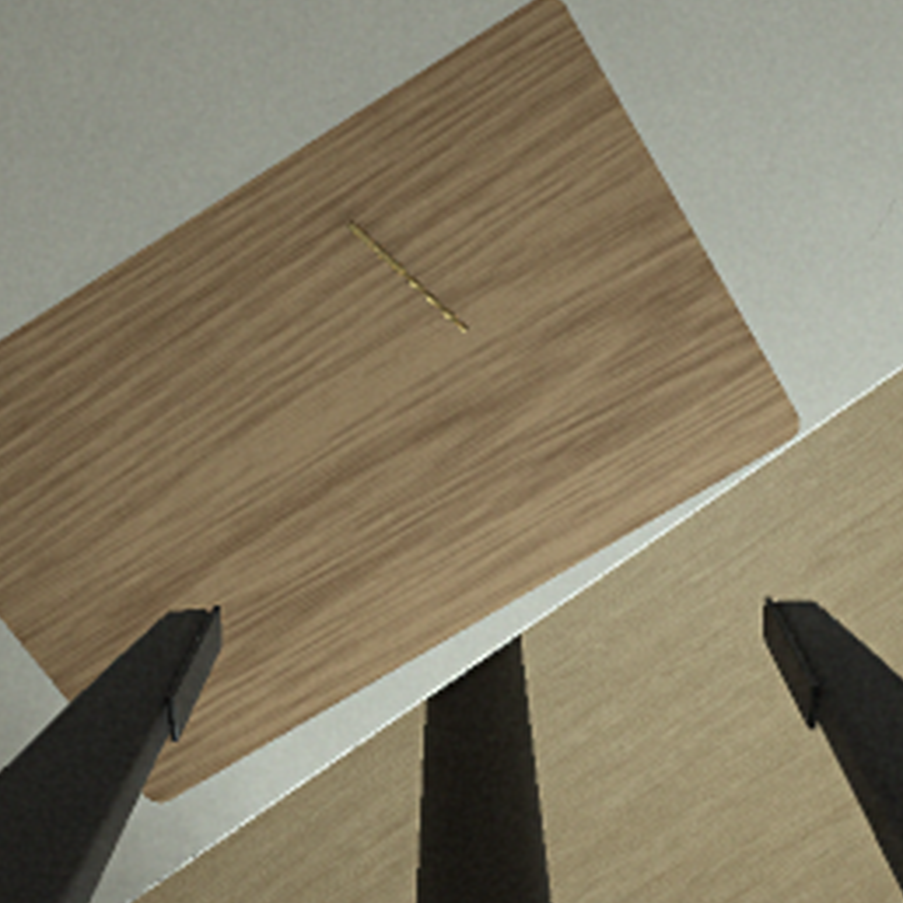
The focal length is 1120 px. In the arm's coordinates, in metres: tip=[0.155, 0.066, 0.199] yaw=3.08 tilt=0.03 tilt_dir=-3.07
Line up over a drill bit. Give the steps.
Drill bit: pixel (404, 271)
Spot straight below the gripper: (469, 279)
Gap right in the picture ~ -0.026 m
Gap up in the picture ~ 0.004 m
Picture right, in the arm's axes = (cos(yaw), sin(yaw)) = (cos(3.08), sin(3.08)) = (-0.998, 0.062)
Picture up, in the arm's axes = (-sin(yaw), cos(yaw)) = (-0.062, -0.998)
Move = gap right * picture right + gap up * picture up = -0.026 * (-0.998, 0.062) + 0.004 * (-0.062, -0.998) = (0.026, -0.006) m
Goal = tip + move = (0.155, 0.066) + (0.026, -0.006) = (0.181, 0.060) m
Distance to move = sqrt(0.026**2 + (-0.006)**2) = 0.027 m
Lined up to begin with (within 0.02 m)? 0.027 >= 0.02, so no
